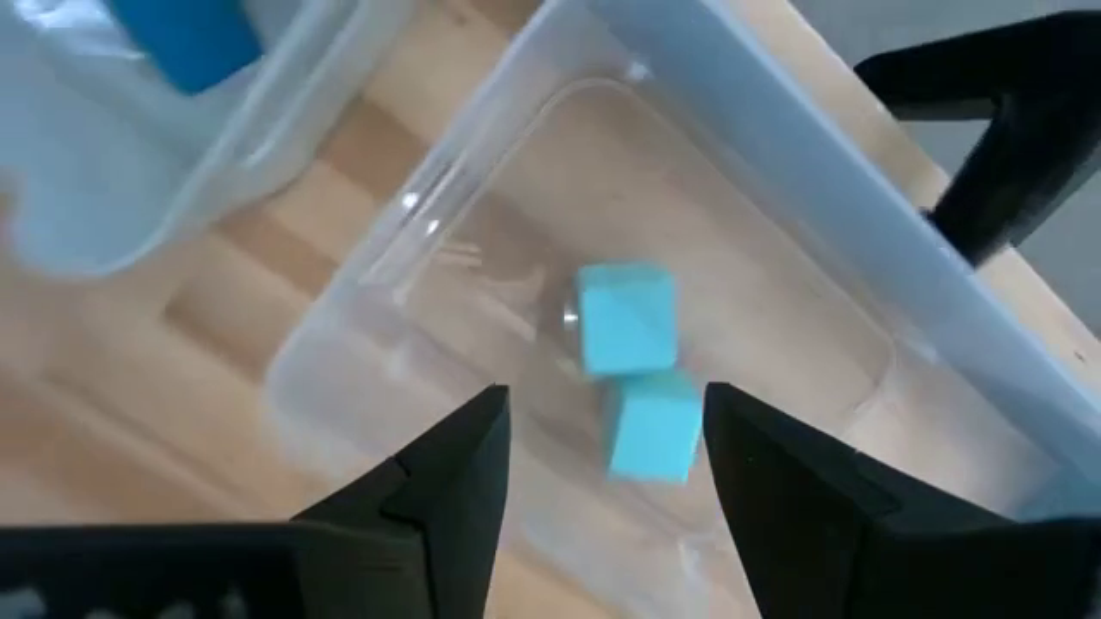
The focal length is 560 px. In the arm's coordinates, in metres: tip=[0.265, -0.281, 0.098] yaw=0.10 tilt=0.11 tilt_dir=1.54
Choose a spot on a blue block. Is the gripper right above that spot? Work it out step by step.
Blue block: at (625, 291)
Spot straight below the gripper: (591, 315)
Offset right in the image: about 0.011 m
Offset up in the image: about 0.007 m
Image right, in the arm's axes = (cos(yaw), sin(yaw)) = (cos(0.10), sin(0.10)) = (0.995, 0.100)
Image up, in the arm's axes = (-sin(yaw), cos(yaw)) = (-0.100, 0.995)
Move = offset right * image right + offset up * image up = 0.011 * (0.995, 0.100) + 0.007 * (-0.100, 0.995) = (0.010, 0.008) m
New position = tip + move = (0.265, -0.281) + (0.010, 0.008) = (0.275, -0.273) m
Length of the move = sqrt(0.010^2 + 0.008^2) = 0.013 m
Lined up (within 0.02 m)? 0.013 < 0.02, so yes
